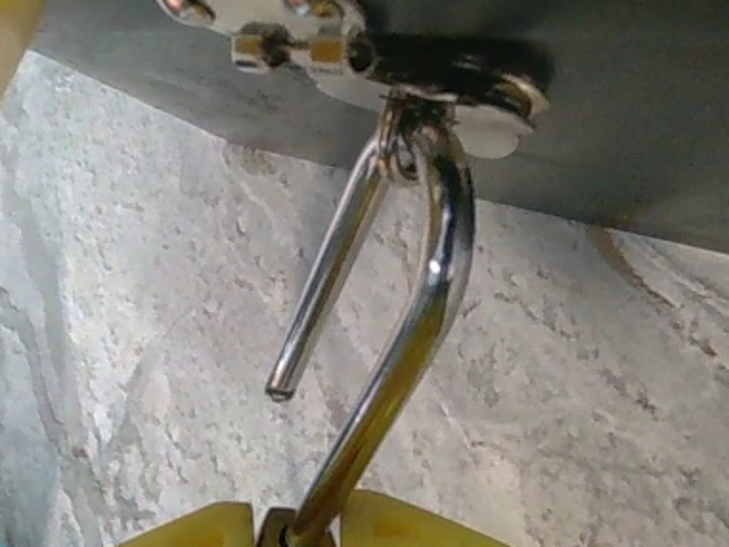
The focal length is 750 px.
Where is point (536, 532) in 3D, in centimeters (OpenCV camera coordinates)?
(2.4, 3.7, 11.2)

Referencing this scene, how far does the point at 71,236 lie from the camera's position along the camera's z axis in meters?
0.234

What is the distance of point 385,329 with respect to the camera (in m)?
0.139

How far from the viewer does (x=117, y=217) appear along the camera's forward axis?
8.51 inches

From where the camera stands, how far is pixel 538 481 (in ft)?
0.373

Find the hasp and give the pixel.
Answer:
(299,25)

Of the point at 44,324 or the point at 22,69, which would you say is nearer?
the point at 44,324

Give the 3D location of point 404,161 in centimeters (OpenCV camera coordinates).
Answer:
(0.4, -1.2, 7.8)

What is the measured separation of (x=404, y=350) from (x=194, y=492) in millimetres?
107

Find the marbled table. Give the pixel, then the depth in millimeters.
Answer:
[146, 280], 197 millimeters

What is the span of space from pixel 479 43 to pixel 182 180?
150 millimetres

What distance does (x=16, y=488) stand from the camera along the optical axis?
0.217 m

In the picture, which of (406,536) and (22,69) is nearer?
(406,536)

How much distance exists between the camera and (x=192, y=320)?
0.179m

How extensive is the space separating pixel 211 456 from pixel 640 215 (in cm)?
10.4

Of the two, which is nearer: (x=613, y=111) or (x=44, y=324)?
(x=613, y=111)

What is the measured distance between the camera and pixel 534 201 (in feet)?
0.380

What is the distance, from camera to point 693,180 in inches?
3.07

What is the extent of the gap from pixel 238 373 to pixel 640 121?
0.378ft
